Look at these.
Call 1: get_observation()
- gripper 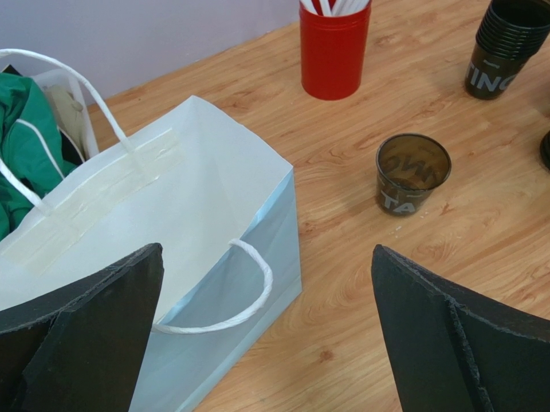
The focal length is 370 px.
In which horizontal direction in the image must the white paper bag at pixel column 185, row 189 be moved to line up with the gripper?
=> Right
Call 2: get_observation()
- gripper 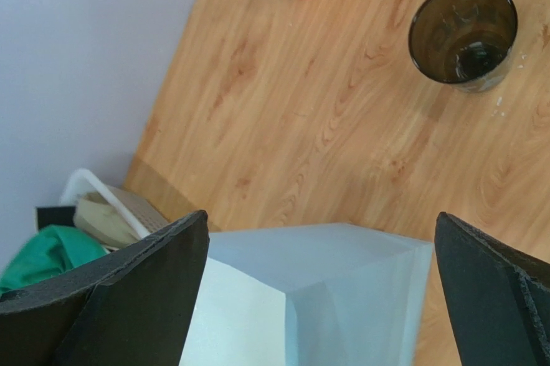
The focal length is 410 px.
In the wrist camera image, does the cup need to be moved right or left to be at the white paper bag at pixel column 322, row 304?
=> Left
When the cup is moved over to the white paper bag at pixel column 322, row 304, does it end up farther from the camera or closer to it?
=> Closer
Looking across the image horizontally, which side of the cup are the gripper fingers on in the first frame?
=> Left
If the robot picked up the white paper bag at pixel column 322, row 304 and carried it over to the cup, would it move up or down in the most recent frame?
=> Up
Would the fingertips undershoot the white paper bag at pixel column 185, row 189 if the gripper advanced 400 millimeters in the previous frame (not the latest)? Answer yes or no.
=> No
